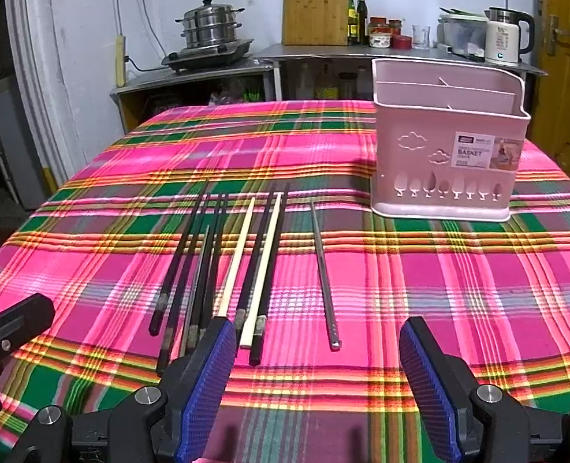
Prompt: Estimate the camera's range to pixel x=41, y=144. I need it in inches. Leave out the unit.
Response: 48.1

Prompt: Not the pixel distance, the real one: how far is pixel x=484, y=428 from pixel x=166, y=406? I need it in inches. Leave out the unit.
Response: 2.9

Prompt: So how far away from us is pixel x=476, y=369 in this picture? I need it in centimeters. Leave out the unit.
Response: 18.8

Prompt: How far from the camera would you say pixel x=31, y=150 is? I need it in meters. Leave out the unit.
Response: 1.526

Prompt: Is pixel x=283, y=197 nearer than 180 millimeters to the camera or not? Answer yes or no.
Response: no

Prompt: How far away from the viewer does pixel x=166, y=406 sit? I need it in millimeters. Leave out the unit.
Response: 73

